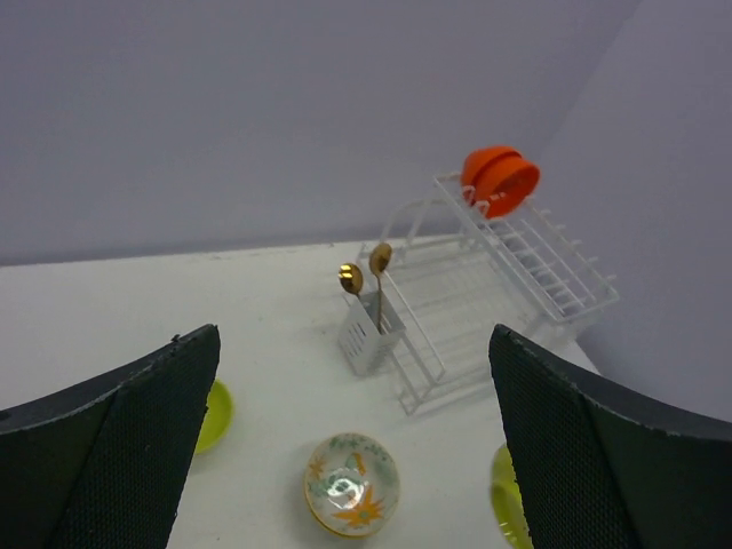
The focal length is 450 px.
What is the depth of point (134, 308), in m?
0.685
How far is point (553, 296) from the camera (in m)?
1.016
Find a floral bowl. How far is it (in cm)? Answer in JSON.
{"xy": [351, 484], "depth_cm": 58.6}
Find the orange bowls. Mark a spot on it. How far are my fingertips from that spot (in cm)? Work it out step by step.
Where the fingertips would meet: at (348, 351), depth ≈ 14.8 cm
Orange bowls: at (500, 182), depth ≈ 66.7 cm
Ahead = object depth - fingertip depth = 66.7 - 14.8 = 51.9 cm
Right of the fingertips ≈ 19.9 cm
Down from the fingertips ≈ -16.8 cm
Straight-line distance = sqrt(ahead^2 + right^2 + down^2) = sqrt(51.9^2 + 19.9^2 + (-16.8)^2) = 58.1 cm
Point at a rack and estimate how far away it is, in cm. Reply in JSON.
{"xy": [503, 292], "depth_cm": 98.4}
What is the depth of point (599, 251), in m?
0.929
